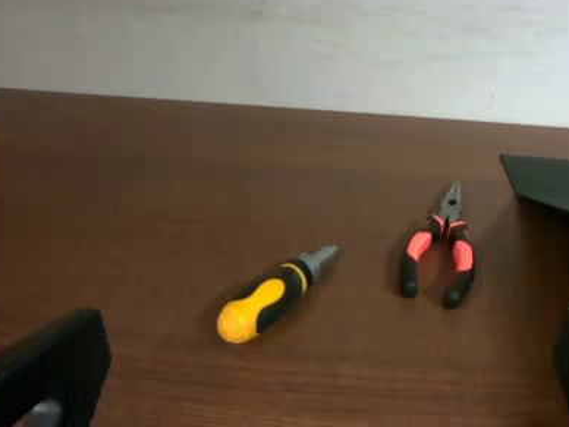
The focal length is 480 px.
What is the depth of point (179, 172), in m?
0.476
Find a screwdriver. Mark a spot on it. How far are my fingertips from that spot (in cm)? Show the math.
Where the fingertips would meet: at (328, 332), depth ≈ 9.5 cm
Screwdriver: at (260, 307), depth ≈ 28.8 cm
Forward = object depth - fingertip depth = 28.8 - 9.5 = 19.3 cm
Right of the fingertips ≈ -4.3 cm
Down from the fingertips ≈ 5.3 cm
Distance = √(forward² + right² + down²) = √(19.3² + (-4.3)² + 5.3²) = 20.5 cm
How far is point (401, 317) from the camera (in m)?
0.323
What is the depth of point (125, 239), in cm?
38.3
